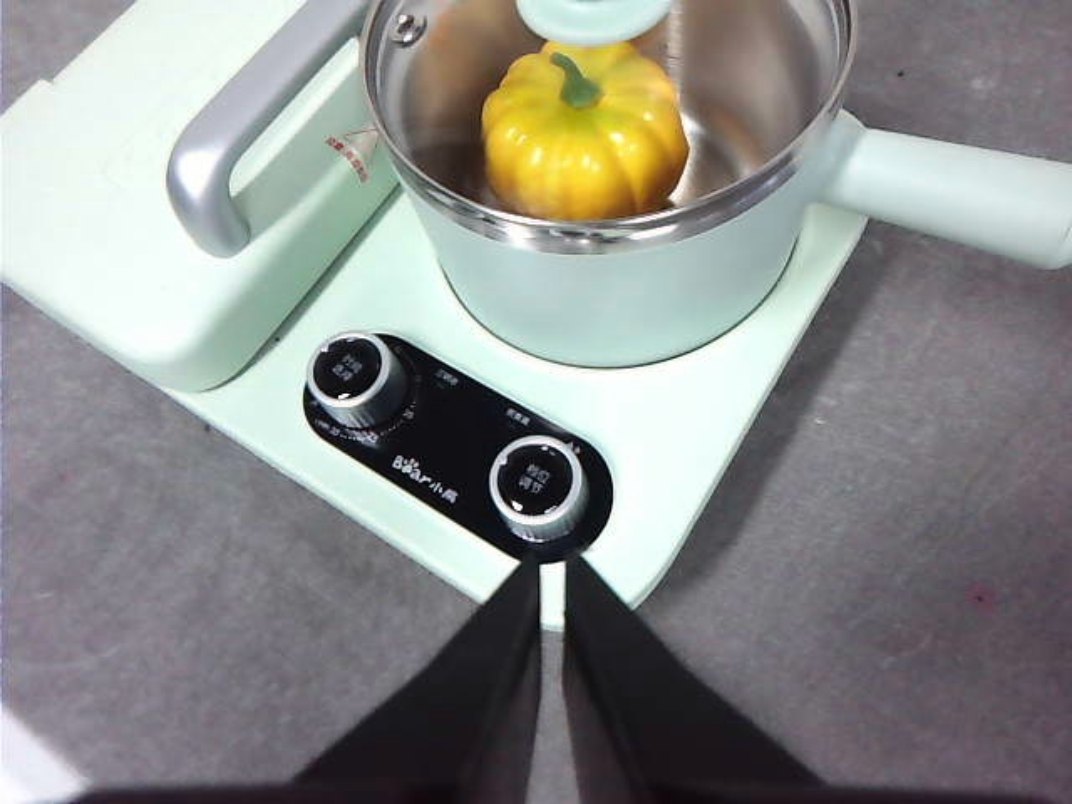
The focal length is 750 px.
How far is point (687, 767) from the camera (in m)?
0.068
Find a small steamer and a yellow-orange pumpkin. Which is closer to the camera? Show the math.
Small steamer: at (637, 285), depth ≈ 24.0 cm
Yellow-orange pumpkin: at (585, 133), depth ≈ 28.1 cm
Depths: 24.0 < 28.1
Answer: small steamer
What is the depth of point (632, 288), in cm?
24.2
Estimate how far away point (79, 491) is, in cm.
36.7
